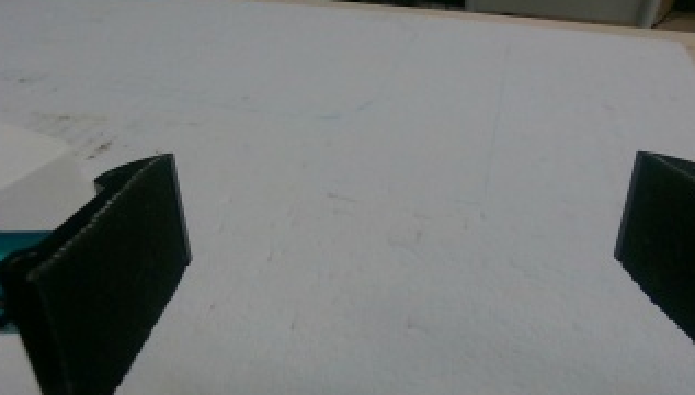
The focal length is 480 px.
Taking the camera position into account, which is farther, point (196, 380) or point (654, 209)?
point (196, 380)

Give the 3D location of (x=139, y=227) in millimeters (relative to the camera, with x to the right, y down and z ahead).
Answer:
(-34, 5, 80)

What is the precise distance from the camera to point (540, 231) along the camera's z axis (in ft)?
0.618

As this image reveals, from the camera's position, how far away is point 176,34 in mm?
389

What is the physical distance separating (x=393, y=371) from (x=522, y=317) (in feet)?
0.158

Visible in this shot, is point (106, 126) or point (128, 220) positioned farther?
point (106, 126)

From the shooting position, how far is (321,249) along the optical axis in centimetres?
18.4

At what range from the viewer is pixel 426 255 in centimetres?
18.0

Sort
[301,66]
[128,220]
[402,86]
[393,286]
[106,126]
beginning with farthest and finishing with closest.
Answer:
[301,66]
[402,86]
[106,126]
[393,286]
[128,220]

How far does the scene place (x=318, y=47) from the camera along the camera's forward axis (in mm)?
359

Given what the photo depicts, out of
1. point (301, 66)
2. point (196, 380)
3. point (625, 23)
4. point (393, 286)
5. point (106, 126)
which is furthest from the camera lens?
point (625, 23)

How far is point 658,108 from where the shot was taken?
26.8cm

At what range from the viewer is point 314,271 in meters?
0.175

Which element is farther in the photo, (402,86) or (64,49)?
(64,49)

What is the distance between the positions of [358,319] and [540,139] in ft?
0.485

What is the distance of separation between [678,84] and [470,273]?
0.229 metres

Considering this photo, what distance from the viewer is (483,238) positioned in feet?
0.611

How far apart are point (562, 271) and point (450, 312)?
0.047 meters

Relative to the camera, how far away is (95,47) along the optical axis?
0.368m

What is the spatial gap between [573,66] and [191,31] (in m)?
0.293

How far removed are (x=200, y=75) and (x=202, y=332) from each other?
0.700ft

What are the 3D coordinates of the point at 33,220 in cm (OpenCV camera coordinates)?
(-11.8, 0.9, 18.2)

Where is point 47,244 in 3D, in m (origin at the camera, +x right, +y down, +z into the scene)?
(-0.040, 0.006, 0.064)
